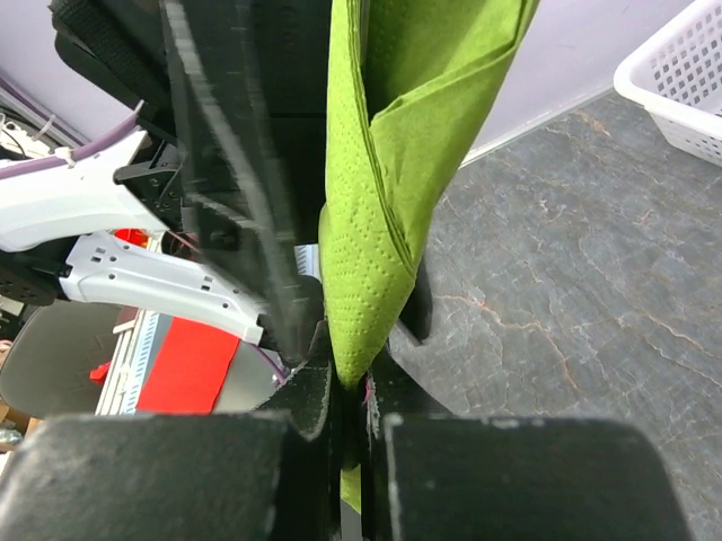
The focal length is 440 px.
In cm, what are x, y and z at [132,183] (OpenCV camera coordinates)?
(-14.2, -5.6, 27.5)

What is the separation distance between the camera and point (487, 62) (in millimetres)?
75

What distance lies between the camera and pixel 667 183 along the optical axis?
459mm

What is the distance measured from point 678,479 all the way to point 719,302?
155 millimetres

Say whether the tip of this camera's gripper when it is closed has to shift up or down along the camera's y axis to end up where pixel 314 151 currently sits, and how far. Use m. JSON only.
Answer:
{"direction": "up", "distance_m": 0.066}

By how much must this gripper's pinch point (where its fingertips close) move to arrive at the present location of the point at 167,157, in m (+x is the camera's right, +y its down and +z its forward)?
(-0.115, -0.091, 0.119)

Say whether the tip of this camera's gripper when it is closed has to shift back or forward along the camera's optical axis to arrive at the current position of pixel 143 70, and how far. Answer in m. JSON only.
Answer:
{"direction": "forward", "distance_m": 0.056}

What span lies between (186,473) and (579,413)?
0.43 m

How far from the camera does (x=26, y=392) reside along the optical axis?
1.20m

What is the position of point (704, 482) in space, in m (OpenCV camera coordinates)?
(0.255, 0.156, 0.323)

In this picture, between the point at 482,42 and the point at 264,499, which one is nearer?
the point at 264,499

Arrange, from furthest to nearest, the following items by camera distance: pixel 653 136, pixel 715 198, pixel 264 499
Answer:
pixel 653 136 → pixel 715 198 → pixel 264 499

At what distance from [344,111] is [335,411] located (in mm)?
59

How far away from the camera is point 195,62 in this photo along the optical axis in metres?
0.12

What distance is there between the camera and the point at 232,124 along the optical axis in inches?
4.77

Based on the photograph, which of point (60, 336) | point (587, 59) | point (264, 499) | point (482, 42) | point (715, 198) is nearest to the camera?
point (264, 499)

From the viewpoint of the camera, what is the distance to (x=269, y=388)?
60.8cm

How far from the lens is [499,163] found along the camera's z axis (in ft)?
1.97

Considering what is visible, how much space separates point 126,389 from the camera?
2.628 ft

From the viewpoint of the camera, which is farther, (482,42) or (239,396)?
(239,396)

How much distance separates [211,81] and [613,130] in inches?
21.66

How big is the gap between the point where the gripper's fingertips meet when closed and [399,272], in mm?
62

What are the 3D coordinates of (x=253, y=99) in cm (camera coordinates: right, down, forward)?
(-3.0, -4.9, 12.5)

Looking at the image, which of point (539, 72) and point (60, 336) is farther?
point (60, 336)

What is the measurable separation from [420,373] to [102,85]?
400 millimetres

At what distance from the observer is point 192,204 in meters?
0.15
